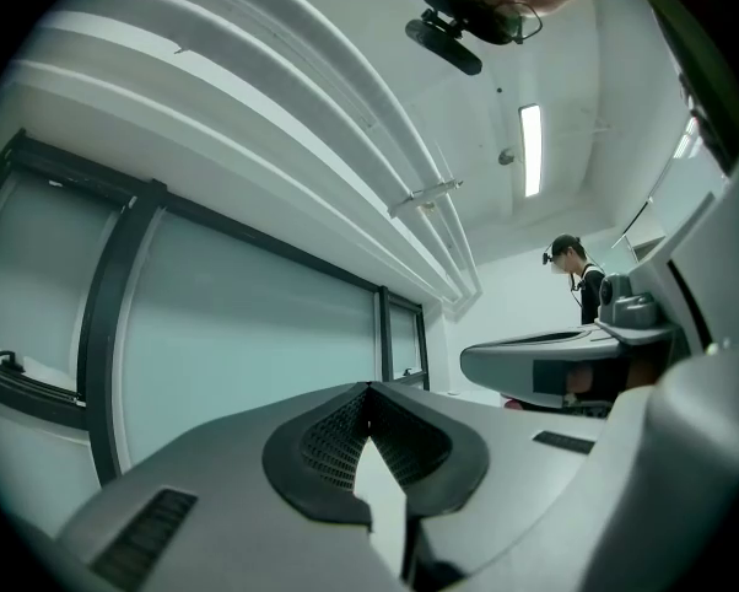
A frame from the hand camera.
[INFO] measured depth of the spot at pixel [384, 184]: 0.86m
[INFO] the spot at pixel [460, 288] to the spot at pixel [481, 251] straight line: 1.03m
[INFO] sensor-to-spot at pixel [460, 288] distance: 2.48m
